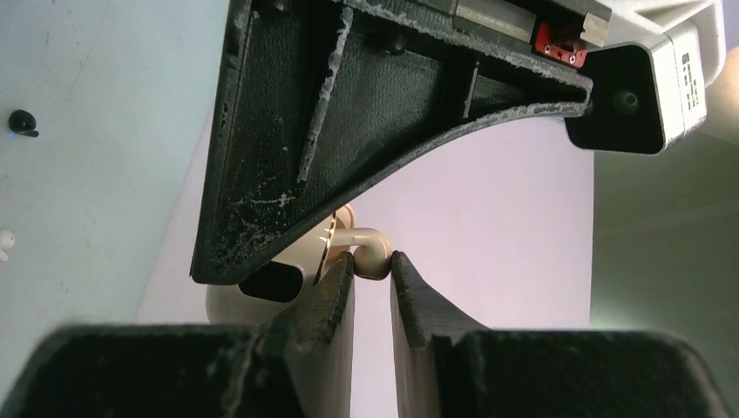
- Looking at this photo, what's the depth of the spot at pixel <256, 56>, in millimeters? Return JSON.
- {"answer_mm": 87}
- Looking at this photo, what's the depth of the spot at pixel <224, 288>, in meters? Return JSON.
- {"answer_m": 0.116}
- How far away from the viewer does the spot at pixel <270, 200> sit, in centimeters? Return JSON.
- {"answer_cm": 9.9}
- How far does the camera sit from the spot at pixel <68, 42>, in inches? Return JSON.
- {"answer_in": 12.9}
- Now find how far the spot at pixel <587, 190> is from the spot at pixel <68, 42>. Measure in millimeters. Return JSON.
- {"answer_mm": 1021}
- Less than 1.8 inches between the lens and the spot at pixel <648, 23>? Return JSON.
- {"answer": false}
